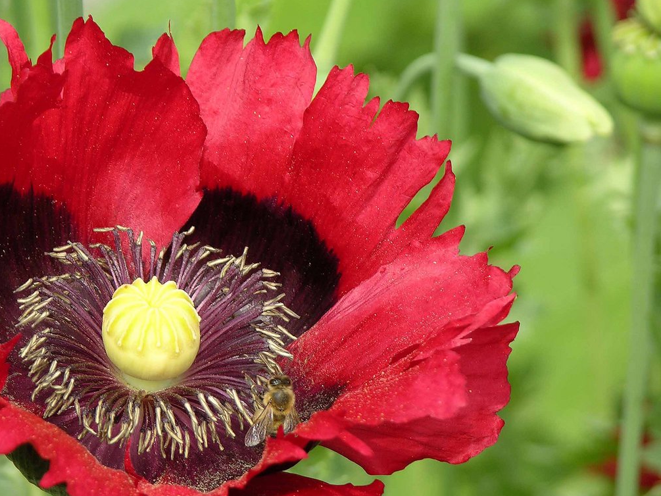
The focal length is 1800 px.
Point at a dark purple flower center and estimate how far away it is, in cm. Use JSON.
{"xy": [126, 406], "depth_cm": 34.1}
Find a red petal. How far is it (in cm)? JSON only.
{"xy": [93, 481], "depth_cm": 27.8}
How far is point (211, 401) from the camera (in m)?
0.346
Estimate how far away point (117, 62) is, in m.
0.314
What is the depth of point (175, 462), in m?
0.330
